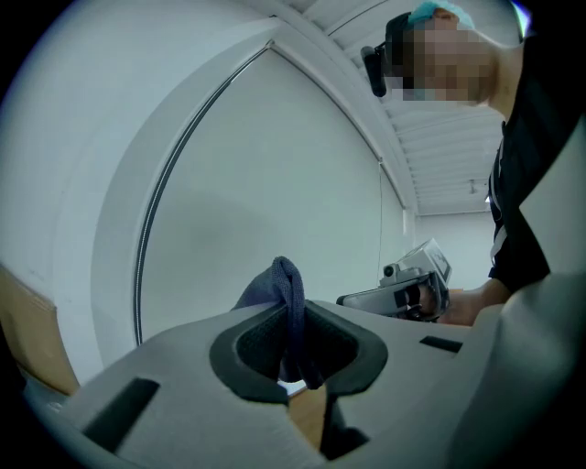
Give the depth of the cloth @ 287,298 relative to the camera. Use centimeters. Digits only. 9.5
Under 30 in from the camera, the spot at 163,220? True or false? true
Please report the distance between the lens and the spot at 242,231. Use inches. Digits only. 18.9
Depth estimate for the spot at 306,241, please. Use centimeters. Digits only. 67.2
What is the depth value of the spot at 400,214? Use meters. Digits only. 2.333
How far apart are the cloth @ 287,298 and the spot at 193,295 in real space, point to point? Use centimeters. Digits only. 43.4
